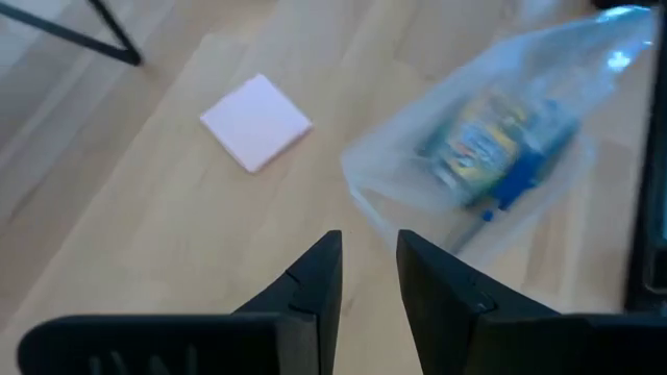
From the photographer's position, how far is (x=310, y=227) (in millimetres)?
299

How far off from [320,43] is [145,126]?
0.194 m

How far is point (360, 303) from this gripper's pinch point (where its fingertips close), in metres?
0.191

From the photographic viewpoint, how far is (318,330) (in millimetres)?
61

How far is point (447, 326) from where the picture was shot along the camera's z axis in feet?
0.212

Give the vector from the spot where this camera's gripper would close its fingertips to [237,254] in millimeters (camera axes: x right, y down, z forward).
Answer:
(-94, 36, 175)

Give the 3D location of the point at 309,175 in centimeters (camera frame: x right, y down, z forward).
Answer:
(-2.5, -1.4, 31.3)

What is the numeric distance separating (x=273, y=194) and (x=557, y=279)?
27.2 centimetres

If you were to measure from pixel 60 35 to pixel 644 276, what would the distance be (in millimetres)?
598

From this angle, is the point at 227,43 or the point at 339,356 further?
the point at 227,43

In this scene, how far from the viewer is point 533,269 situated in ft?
1.015

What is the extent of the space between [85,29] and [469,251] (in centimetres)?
43.5

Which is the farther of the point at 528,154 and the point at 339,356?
the point at 528,154

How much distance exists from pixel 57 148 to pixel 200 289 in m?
0.182

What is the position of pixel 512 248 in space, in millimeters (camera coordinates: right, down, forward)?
(164, 54, 313)

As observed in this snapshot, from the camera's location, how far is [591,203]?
1.104 ft

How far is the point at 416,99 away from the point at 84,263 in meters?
0.335

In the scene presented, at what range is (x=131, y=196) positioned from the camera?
0.952 ft

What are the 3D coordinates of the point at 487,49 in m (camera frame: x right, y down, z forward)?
(0.172, -0.160, 0.381)

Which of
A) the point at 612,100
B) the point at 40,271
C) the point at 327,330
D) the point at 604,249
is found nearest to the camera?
the point at 327,330

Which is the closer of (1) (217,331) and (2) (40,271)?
(1) (217,331)

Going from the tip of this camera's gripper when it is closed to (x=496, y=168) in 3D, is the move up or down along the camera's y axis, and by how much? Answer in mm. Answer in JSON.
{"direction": "up", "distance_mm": 38}

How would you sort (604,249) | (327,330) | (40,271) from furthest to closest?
1. (604,249)
2. (40,271)
3. (327,330)

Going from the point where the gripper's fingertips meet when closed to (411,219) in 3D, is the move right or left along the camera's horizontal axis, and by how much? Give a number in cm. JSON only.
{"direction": "right", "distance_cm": 5.8}

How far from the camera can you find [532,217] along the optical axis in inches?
12.79

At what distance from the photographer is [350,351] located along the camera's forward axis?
0.892 feet

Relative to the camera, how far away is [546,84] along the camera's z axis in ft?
1.222
